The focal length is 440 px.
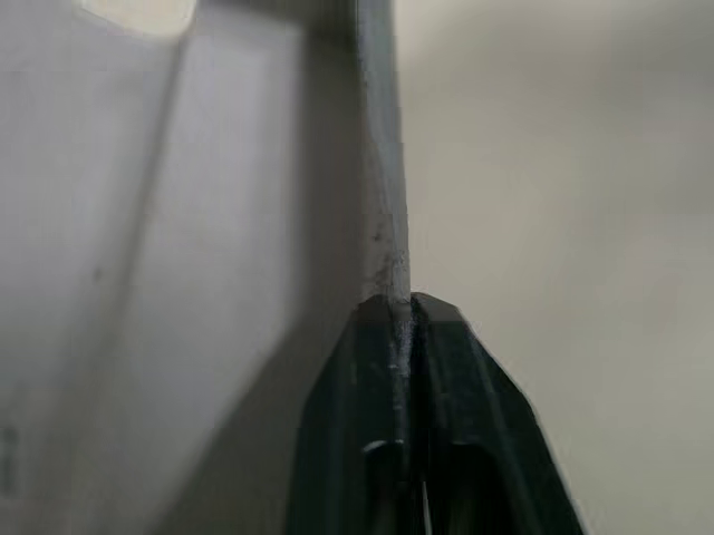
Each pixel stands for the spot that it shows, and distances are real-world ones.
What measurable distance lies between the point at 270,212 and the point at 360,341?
2.15 inches

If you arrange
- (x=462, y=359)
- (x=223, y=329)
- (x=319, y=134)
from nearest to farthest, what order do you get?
1. (x=462, y=359)
2. (x=223, y=329)
3. (x=319, y=134)

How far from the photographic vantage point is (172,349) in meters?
0.092

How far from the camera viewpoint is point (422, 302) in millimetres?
81

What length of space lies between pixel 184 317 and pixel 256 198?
0.121 feet

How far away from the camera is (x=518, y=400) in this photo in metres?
0.064

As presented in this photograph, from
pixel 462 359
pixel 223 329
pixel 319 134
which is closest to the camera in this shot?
pixel 462 359

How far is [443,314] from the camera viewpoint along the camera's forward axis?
7.7 centimetres

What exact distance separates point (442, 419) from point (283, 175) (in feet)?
0.271

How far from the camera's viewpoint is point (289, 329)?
3.82 inches

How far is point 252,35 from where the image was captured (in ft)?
0.495

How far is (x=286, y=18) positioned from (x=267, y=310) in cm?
11.2

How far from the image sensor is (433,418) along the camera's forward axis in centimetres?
6.4

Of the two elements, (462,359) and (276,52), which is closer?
(462,359)

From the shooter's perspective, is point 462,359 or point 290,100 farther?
point 290,100

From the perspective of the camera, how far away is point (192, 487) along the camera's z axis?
7.9 cm

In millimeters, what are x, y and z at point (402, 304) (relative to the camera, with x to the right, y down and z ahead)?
(9, 7, 85)

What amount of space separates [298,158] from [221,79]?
0.143ft

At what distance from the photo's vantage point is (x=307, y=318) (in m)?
0.099

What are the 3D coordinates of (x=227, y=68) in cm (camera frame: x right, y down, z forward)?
(-4.3, -6.6, 14.4)

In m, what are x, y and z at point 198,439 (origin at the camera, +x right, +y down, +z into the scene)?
(-0.030, 0.032, 0.082)

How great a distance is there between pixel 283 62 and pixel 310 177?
2.01 inches

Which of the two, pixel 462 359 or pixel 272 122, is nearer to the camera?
pixel 462 359
